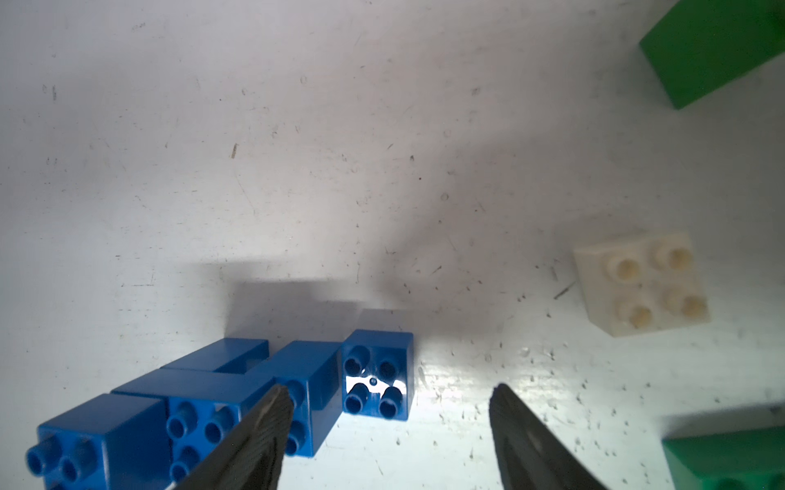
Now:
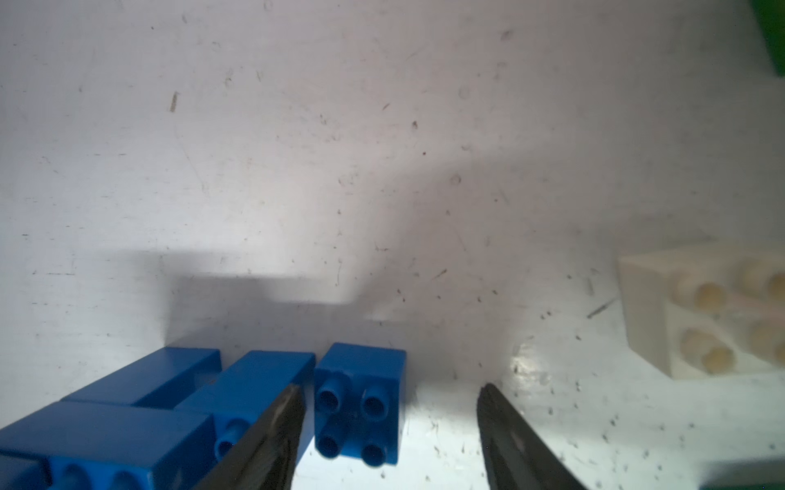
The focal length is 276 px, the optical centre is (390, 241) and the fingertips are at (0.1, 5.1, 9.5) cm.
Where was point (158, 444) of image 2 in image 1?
[243, 391]
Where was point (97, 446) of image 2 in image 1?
[200, 392]
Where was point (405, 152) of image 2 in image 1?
[406, 178]
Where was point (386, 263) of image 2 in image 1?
[394, 264]
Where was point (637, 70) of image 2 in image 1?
[573, 110]
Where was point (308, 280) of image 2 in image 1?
[335, 280]
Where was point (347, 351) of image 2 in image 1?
[366, 334]
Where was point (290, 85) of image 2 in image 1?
[319, 134]
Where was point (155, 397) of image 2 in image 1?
[225, 369]
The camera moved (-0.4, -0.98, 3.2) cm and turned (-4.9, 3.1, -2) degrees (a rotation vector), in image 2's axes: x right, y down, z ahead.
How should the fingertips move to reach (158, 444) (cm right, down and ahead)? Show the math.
In image 1: (243, 391)
Lens distortion: small
With the camera's turn undone = (243, 391) rotated by (4.9, -3.1, 2) degrees = (225, 360)
Parallax in y = 360 − 444 = -84 px
Pixels from centre = 360 − 241 = 119 px
Depth = (focal length × move down − pixels from centre × move ahead) ÷ parallax = (276 × (-0.98) − 119 × 3.2) ÷ (-84) = (-270.48 − 380.8) ÷ (-84) = -651.28 ÷ (-84) = 7.8 cm
Right of the camera ≈ -6.5 cm
Down from the camera ≈ 5.3 cm
From the fingertips = (right, down, depth) − fingertips = (-6.5, 5.3, 7.8) − (0.1, 5.1, 9.5) = (-6.6, 0.2, -1.7) cm
Is that point where the fingertips would close? no
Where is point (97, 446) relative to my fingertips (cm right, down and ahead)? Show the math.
In image 1: (200, 392)
Lens distortion: small
With the camera's turn undone = (200, 392) rotated by (4.9, -3.1, 2) degrees = (181, 361)
Parallax in y = 361 − 446 = -85 px
Pixels from centre = 361 − 241 = 120 px
Depth = (focal length × move down − pixels from centre × move ahead) ÷ parallax = (276 × (-0.98) − 120 × 3.2) ÷ (-85) = (-270.48 − 384) ÷ (-85) = -654.48 ÷ (-85) = 7.7 cm
Right of the camera ≈ -8.2 cm
Down from the camera ≈ 5.3 cm
From the fingertips = (right, down, depth) − fingertips = (-8.2, 5.3, 7.7) − (0.1, 5.1, 9.5) = (-8.3, 0.2, -1.8) cm
Is that point where the fingertips would close? no
